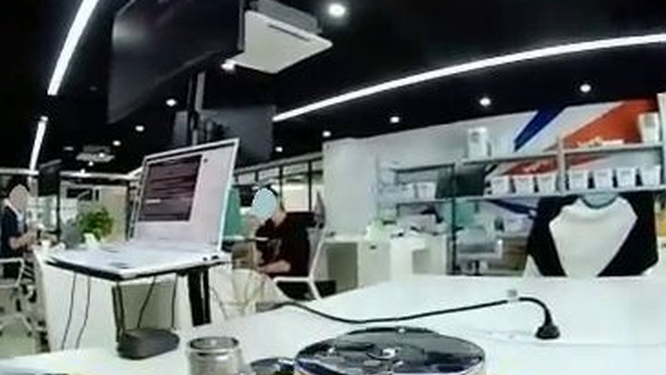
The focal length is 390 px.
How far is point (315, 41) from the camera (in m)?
3.054
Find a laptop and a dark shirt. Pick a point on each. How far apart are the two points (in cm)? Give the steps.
Laptop: at (185, 183), depth ≈ 77.8 cm
Dark shirt: at (288, 238), depth ≈ 246.8 cm
Gap across the image ≈ 32.9 cm
Depth gap = 246.8 − 77.8 = 169.0 cm
Total distance = √(gap across the image² + depth gap²) = √(32.9² + 169.0²) = 172.2 cm
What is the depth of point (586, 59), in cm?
408.1
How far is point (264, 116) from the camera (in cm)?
201.0
